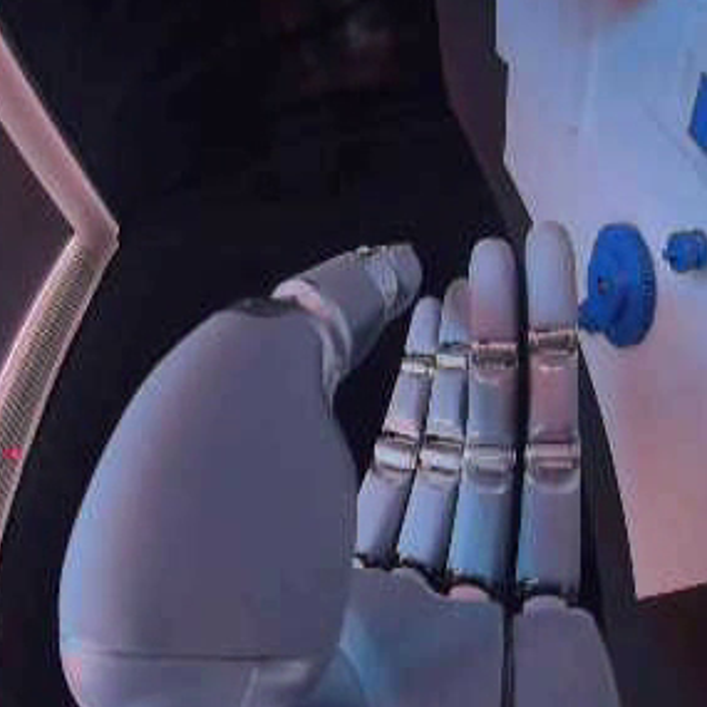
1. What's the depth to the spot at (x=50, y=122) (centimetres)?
Estimated at 100.3 centimetres.
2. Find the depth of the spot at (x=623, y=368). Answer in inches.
Depth: 7.2 inches.
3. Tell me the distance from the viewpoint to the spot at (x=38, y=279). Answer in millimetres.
Approximately 963 millimetres.
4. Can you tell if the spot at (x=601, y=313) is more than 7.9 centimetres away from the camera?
yep
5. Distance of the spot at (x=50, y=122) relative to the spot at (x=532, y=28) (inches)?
It's about 71.4 inches.
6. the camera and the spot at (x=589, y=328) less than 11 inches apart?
yep
